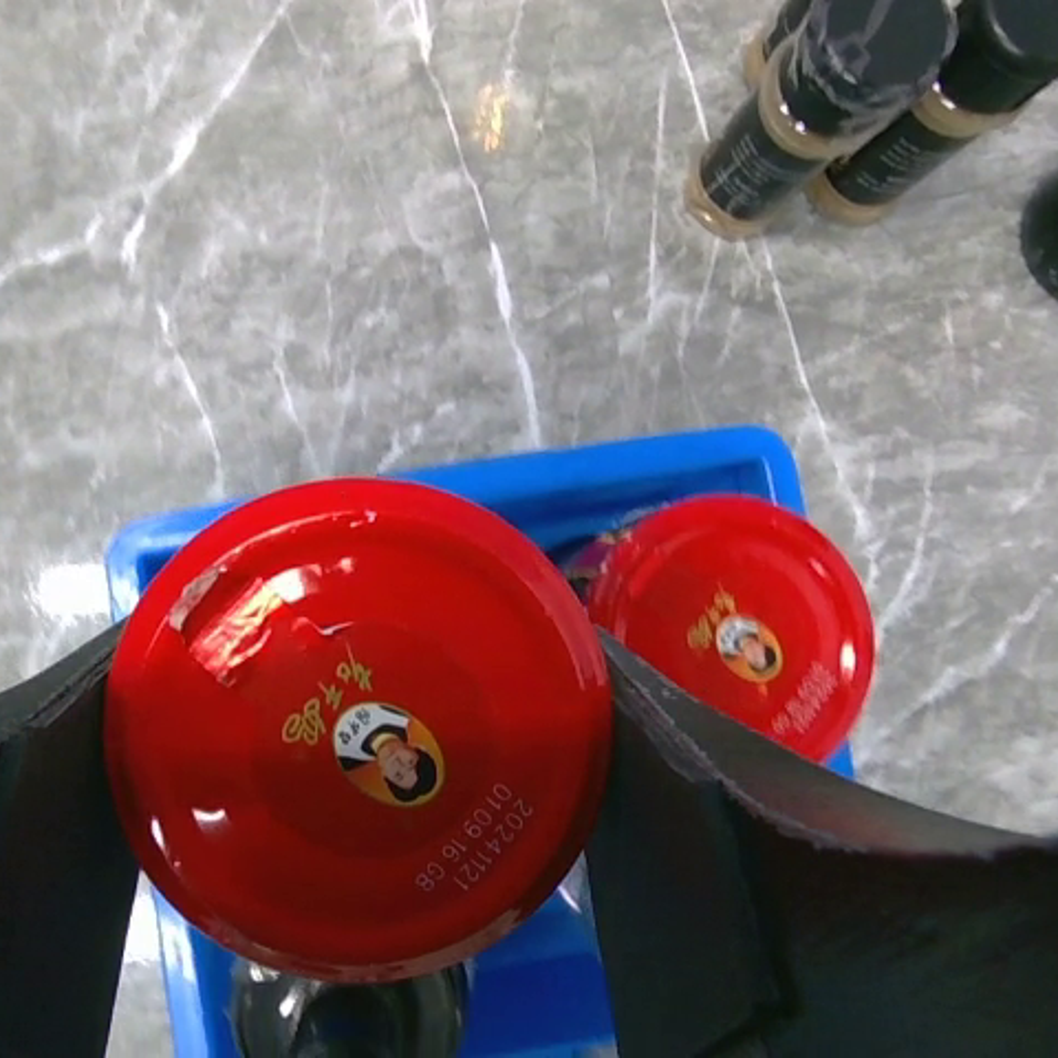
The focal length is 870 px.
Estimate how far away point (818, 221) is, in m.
0.345
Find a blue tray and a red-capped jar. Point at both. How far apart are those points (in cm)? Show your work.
Blue tray: at (541, 992), depth ≈ 29.1 cm
Red-capped jar: at (355, 726), depth ≈ 10.8 cm
Difference across the image ≈ 14.1 cm
Depth difference = 29.1 − 10.8 = 18.3 cm
Distance = √(difference across the image² + depth difference²) = √(14.1² + 18.3²) = 23.1 cm
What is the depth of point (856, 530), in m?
0.336
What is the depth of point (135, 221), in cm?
33.3
